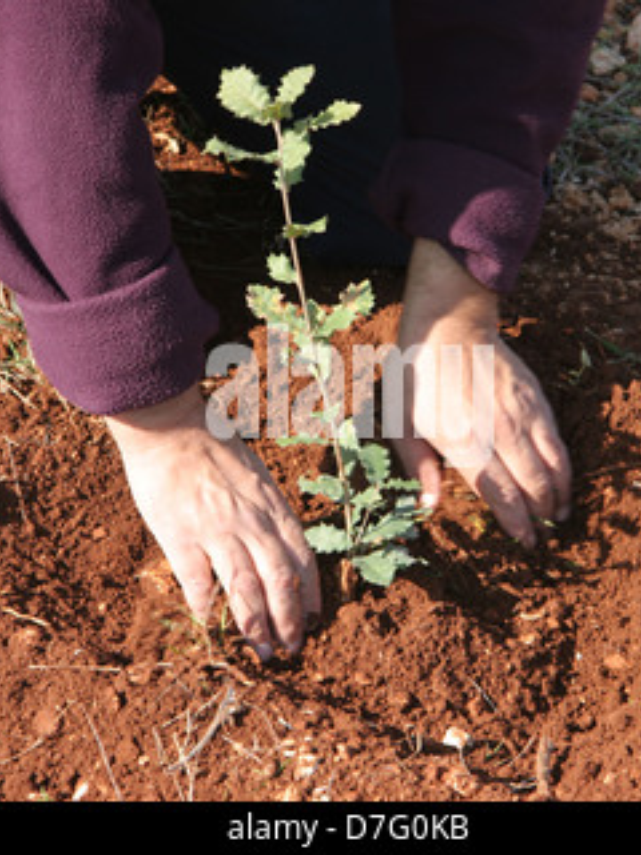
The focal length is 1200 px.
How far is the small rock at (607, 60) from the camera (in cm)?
315.8
